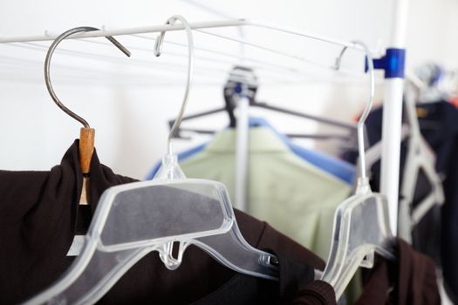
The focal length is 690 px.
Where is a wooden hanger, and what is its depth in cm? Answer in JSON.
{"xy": [86, 129], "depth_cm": 48.2}
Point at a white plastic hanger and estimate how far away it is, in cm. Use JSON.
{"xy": [359, 217], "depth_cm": 54.4}
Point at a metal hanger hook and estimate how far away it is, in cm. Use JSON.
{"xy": [366, 108], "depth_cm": 53.9}
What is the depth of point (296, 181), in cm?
68.1
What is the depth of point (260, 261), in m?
0.516
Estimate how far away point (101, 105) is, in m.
0.711
